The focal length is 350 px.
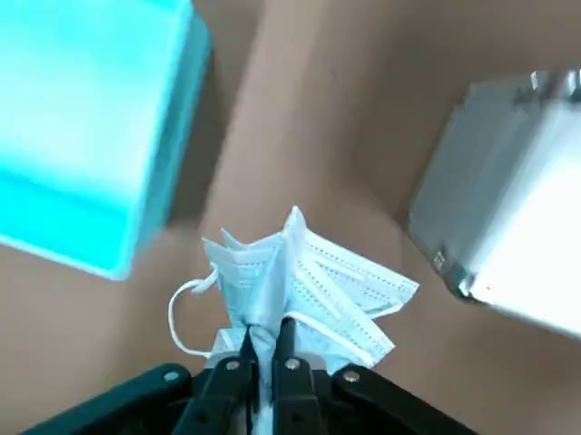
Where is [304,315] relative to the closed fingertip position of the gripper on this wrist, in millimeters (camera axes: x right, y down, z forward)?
(14, -9, 0)

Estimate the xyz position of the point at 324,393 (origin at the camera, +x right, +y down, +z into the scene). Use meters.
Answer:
(0.009, 0.048, 0.098)

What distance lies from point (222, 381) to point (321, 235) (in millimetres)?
299

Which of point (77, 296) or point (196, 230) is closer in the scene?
point (196, 230)

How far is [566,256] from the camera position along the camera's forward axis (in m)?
0.199

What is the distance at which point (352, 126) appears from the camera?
35.6cm

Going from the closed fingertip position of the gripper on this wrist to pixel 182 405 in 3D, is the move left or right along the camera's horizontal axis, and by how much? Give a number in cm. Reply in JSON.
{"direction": "left", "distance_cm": 1.8}

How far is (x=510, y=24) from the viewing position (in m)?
0.323

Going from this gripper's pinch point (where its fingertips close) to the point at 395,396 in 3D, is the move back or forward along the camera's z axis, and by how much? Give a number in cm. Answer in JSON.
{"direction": "back", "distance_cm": 6.3}

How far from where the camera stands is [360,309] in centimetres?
17.0

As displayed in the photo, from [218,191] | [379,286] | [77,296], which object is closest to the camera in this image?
[379,286]

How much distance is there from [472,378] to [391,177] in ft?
0.925

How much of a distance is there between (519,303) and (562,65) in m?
0.262

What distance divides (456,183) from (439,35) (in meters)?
0.154

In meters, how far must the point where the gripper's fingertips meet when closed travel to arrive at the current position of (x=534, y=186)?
0.161

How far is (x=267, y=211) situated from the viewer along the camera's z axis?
1.268 feet

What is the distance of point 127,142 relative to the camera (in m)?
0.370

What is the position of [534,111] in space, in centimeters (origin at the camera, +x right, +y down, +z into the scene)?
(14.3, -6.5, 20.5)

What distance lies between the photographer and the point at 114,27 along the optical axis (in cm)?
33.8

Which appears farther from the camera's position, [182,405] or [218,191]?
[218,191]

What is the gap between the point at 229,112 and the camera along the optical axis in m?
0.357

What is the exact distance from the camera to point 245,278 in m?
0.157

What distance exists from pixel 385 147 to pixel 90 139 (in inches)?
12.18

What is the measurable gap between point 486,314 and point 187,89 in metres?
0.410

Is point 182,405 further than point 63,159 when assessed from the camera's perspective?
No

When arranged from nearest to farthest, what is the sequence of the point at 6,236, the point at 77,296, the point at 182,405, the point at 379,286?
the point at 182,405, the point at 379,286, the point at 6,236, the point at 77,296

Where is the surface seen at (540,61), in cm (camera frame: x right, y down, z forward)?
(23.6, -15.3, 33.1)
